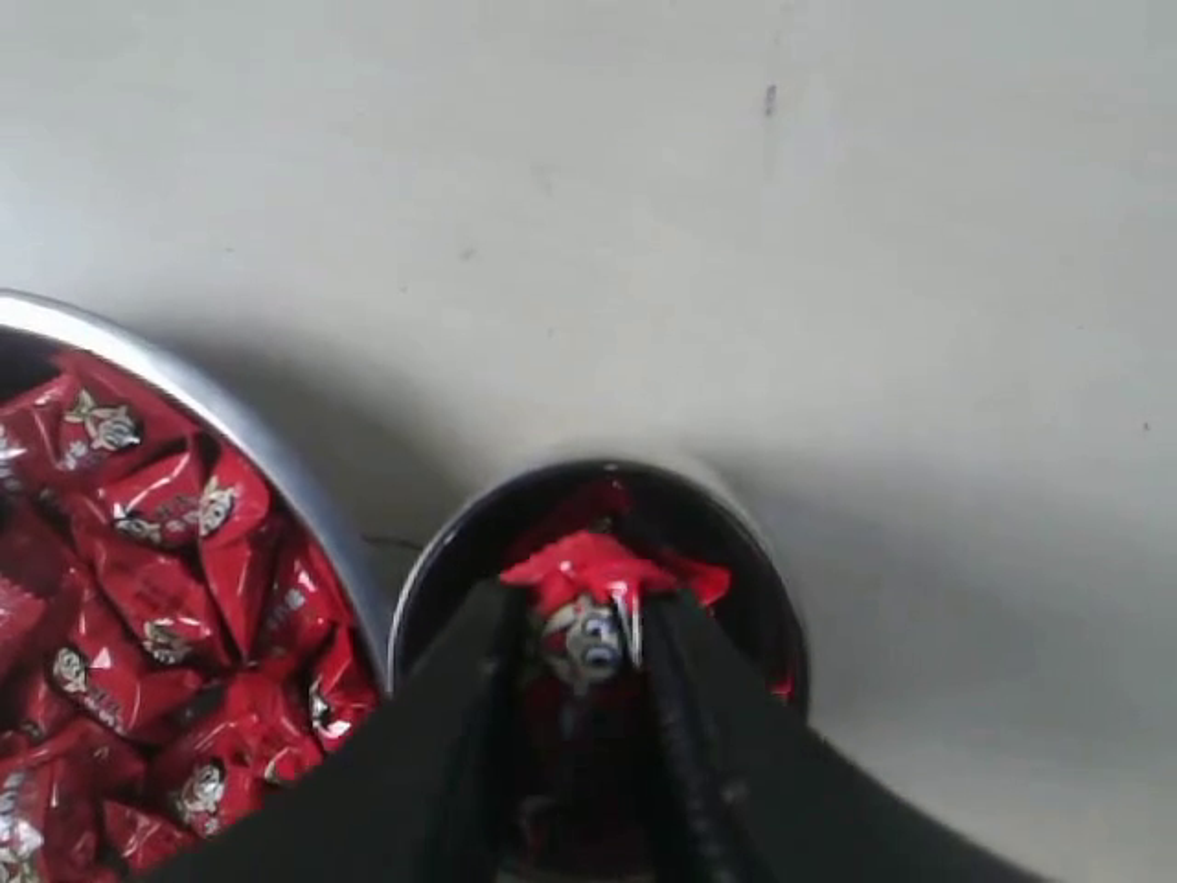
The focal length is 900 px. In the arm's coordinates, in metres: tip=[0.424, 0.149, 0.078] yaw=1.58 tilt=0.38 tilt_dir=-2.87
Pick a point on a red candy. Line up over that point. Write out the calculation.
Red candy: at (344, 699)
Spot straight below the gripper: (582, 643)
Error right in the image ≈ -0.058 m
Error up in the image ≈ -0.032 m
Image right, in the arm's axes = (cos(yaw), sin(yaw)) = (cos(1.58), sin(1.58)) = (-0.009, 1.000)
Image up, in the arm's axes = (-sin(yaw), cos(yaw)) = (-1.000, -0.009)
Move = error right · image right + error up · image up = -0.058 · (-0.009, 1.000) + (-0.032) · (-1.000, -0.009) = (0.033, -0.058) m
New position = tip + move = (0.424, 0.149) + (0.033, -0.058) = (0.457, 0.091) m
Distance to move = √(0.033² + (-0.058)²) = 0.067 m
Already lined up (within 0.02 m)? 0.067 ≥ 0.02, so no
